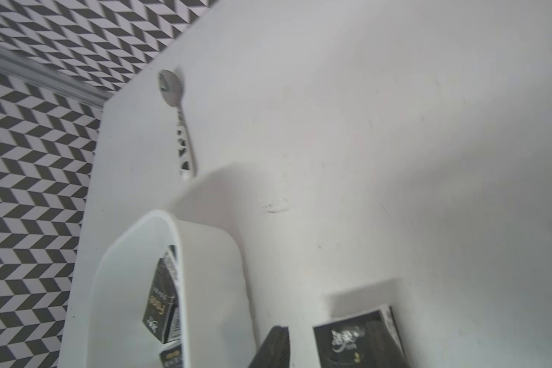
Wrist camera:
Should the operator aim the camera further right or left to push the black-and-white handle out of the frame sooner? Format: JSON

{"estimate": "right"}

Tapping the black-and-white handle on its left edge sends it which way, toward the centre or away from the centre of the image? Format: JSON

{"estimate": "toward the centre"}

